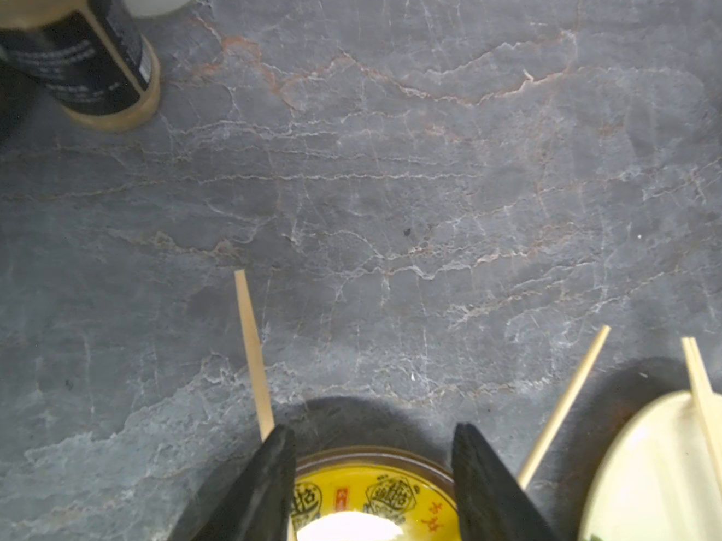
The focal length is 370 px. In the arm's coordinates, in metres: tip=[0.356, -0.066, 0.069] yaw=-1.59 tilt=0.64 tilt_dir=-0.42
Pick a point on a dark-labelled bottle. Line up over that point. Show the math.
Dark-labelled bottle: pixel (79, 37)
Where the gripper would land: (329, 375)
Error right in the image ≈ -0.075 m
Error up in the image ≈ 0.097 m
Image right, in the arm's axes = (cos(yaw), sin(yaw)) = (cos(-1.59), sin(-1.59)) = (-0.019, -1.000)
Image up, in the arm's axes = (-sin(yaw), cos(yaw)) = (1.000, -0.019)
Move = error right × image right + error up × image up = -0.075 × (-0.019, -1.000) + 0.097 × (1.000, -0.019) = (0.098, 0.073) m
Goal = tip + move = (0.356, -0.066) + (0.098, 0.073) = (0.454, 0.007) m
Length of the move = √(0.098² + 0.073²) = 0.122 m
Lined up already (within 0.02 m)? 0.122 ≥ 0.02, so no
